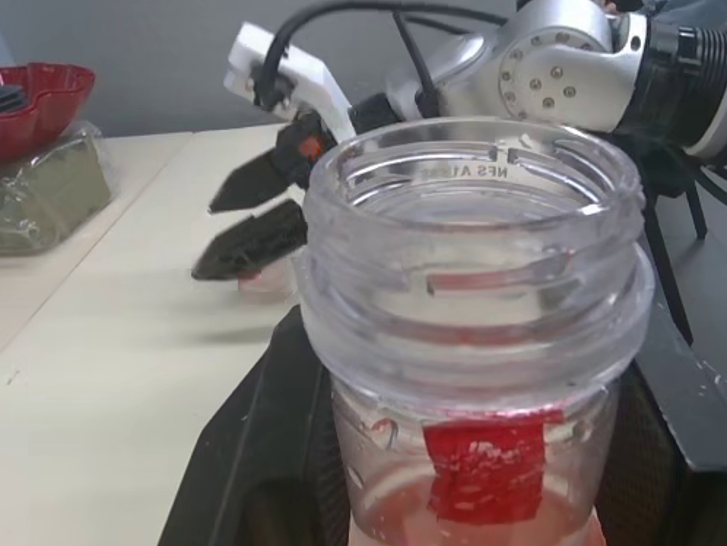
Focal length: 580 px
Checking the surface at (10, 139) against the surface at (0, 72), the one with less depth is the surface at (10, 139).
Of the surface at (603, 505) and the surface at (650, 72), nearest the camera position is the surface at (603, 505).
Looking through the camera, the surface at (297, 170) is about 29 cm away.
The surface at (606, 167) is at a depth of 6 cm.
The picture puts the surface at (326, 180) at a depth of 7 cm.
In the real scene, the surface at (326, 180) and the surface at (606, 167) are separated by 3 cm, point to point.
